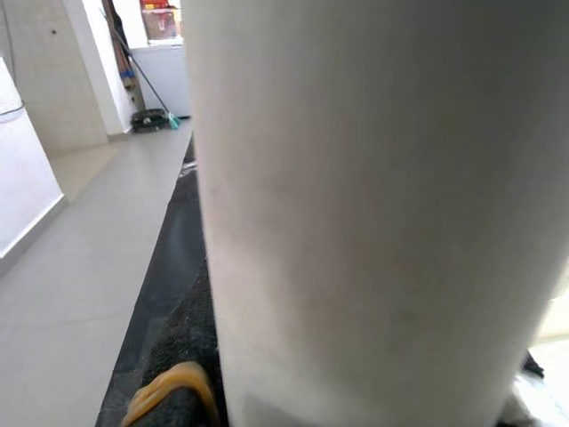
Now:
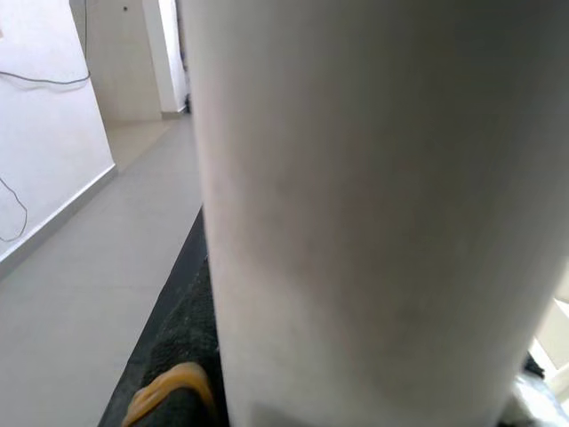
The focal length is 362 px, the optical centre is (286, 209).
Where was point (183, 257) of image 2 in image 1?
[153, 268]
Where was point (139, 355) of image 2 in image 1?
[123, 364]
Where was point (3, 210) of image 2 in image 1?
out of view
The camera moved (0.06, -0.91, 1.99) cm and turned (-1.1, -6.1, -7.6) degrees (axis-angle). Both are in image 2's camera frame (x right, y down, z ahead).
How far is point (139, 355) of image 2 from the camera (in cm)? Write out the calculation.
In image 1: (123, 364)
Lens distortion: small
With the camera's turn undone = (123, 364) rotated by (1.1, 6.1, 7.6) degrees = (151, 330)
Disparity in y = 330 - 355 = -25 px
Pixels from centre = 330 - 209 = 121 px
Depth = (focal length * move down - pixels from centre * move ahead) / disparity = (362 * (-0.91) - 121 * 1.99) / (-25) = (-329.42 - 240.79) / (-25) = -570.21 / (-25) = 22.8 cm
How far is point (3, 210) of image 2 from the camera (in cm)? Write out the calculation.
In image 1: out of view, so can't triangulate
Estimated depth ~ 130.9 cm
